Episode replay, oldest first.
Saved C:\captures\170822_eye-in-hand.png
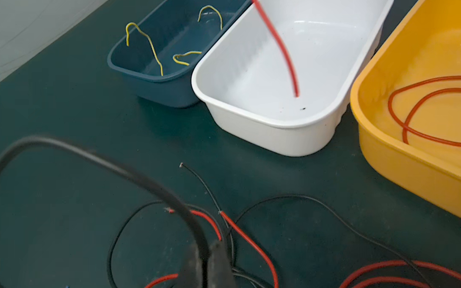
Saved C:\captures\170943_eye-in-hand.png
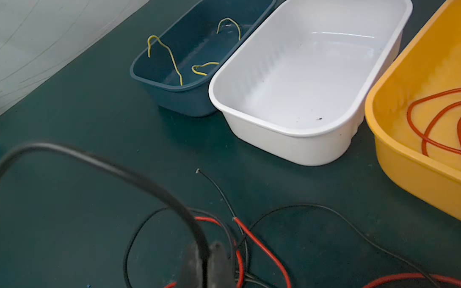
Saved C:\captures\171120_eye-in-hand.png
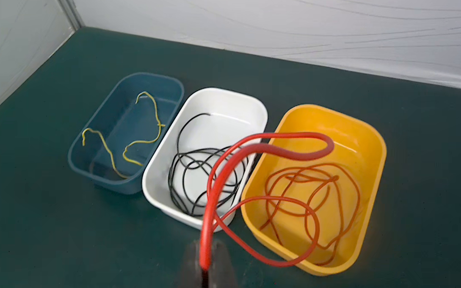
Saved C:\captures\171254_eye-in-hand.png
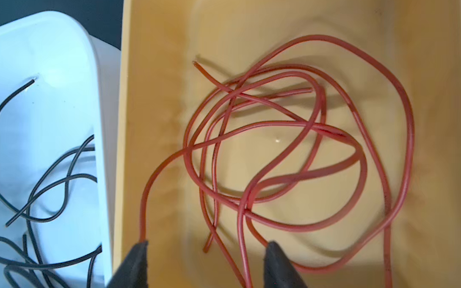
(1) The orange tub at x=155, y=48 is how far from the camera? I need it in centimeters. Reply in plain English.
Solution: From where the picture was taken, the orange tub at x=155, y=48 is about 17.0 centimetres away.
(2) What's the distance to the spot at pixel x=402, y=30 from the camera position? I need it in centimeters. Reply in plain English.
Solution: From the look of it, the spot at pixel x=402, y=30 is 16.5 centimetres from the camera.
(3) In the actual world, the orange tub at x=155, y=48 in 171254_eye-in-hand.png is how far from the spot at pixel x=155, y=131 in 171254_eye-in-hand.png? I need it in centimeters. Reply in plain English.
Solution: A straight line from the orange tub at x=155, y=48 in 171254_eye-in-hand.png to the spot at pixel x=155, y=131 in 171254_eye-in-hand.png would be 4.9 centimetres long.
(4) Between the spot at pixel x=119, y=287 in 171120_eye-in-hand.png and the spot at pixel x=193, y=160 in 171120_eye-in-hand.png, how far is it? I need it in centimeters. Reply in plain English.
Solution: A straight line from the spot at pixel x=193, y=160 in 171120_eye-in-hand.png to the spot at pixel x=119, y=287 in 171120_eye-in-hand.png would be 22.2 centimetres long.
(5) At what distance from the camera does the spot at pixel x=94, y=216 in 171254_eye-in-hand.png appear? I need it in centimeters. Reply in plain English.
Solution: From the lens, the spot at pixel x=94, y=216 in 171254_eye-in-hand.png is about 24.9 centimetres away.
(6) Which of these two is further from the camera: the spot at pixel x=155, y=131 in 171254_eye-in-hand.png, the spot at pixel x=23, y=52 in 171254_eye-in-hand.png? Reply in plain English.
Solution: Checking the spot at pixel x=155, y=131 in 171254_eye-in-hand.png against the spot at pixel x=23, y=52 in 171254_eye-in-hand.png, the farther from the camera turns out to be the spot at pixel x=23, y=52 in 171254_eye-in-hand.png.
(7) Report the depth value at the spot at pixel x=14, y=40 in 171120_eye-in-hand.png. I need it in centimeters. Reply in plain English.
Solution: The spot at pixel x=14, y=40 in 171120_eye-in-hand.png sits 70.8 centimetres from the camera.
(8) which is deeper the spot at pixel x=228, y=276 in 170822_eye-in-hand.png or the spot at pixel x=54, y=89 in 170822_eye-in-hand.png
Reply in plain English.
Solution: Seen from the camera, of the spot at pixel x=228, y=276 in 170822_eye-in-hand.png and the spot at pixel x=54, y=89 in 170822_eye-in-hand.png the further one is the spot at pixel x=54, y=89 in 170822_eye-in-hand.png.
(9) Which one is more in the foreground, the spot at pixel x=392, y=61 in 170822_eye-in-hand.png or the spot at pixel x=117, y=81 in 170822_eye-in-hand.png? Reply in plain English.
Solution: Of the spot at pixel x=392, y=61 in 170822_eye-in-hand.png and the spot at pixel x=117, y=81 in 170822_eye-in-hand.png, the one in front from the camera's view is the spot at pixel x=392, y=61 in 170822_eye-in-hand.png.
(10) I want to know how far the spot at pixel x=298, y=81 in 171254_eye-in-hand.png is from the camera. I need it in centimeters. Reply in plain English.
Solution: In camera coordinates, the spot at pixel x=298, y=81 in 171254_eye-in-hand.png has a depth of 18.8 centimetres.
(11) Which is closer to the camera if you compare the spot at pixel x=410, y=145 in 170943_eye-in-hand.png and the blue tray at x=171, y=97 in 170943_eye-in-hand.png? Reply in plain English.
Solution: Comparing the spot at pixel x=410, y=145 in 170943_eye-in-hand.png and the blue tray at x=171, y=97 in 170943_eye-in-hand.png, the smaller distance from the camera belongs to the spot at pixel x=410, y=145 in 170943_eye-in-hand.png.
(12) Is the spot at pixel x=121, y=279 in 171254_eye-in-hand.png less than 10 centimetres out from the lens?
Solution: yes
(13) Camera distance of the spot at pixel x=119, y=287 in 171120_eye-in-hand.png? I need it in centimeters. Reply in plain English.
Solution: The spot at pixel x=119, y=287 in 171120_eye-in-hand.png appears at a camera distance of 45.6 centimetres.
